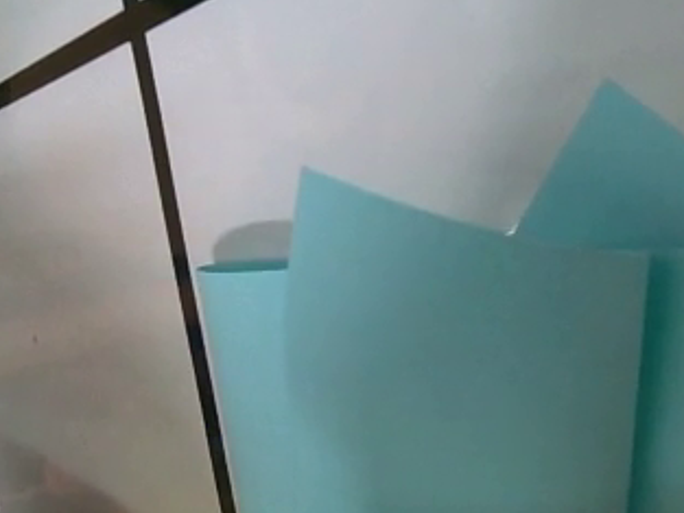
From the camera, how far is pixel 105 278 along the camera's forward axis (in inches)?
5.35

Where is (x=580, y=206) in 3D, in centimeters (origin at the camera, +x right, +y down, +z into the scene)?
(2.0, -0.4, 7.3)

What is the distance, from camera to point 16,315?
165mm

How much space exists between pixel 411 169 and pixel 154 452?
7.2 cm

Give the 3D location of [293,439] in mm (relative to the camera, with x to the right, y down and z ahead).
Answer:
(-6, 22, 104)

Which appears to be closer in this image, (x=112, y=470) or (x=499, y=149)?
(x=499, y=149)

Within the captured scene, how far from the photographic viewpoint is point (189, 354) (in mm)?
122

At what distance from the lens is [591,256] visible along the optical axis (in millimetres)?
71

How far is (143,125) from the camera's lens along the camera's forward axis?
0.120 meters

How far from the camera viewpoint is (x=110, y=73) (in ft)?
0.409

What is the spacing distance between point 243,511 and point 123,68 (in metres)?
0.063

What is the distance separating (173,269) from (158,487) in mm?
38

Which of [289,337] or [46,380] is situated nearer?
[289,337]

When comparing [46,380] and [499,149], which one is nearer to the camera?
[499,149]

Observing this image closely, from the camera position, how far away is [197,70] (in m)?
0.109

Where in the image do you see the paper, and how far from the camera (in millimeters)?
(453,415), 84 millimeters

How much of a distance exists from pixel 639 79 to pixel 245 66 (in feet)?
0.162

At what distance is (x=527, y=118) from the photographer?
0.248ft
